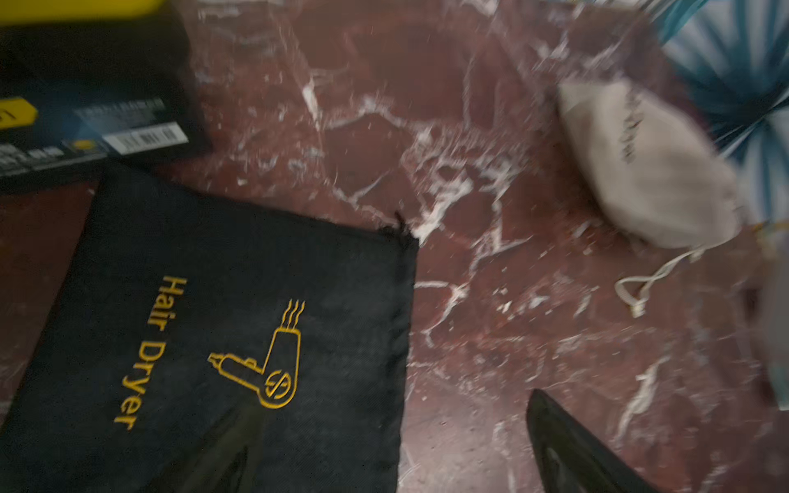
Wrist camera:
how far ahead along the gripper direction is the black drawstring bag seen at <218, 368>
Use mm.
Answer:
76 millimeters
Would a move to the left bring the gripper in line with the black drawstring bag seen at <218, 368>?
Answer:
yes
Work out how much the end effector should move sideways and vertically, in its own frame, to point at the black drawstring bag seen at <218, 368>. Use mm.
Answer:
125 millimeters left; 74 millimeters down
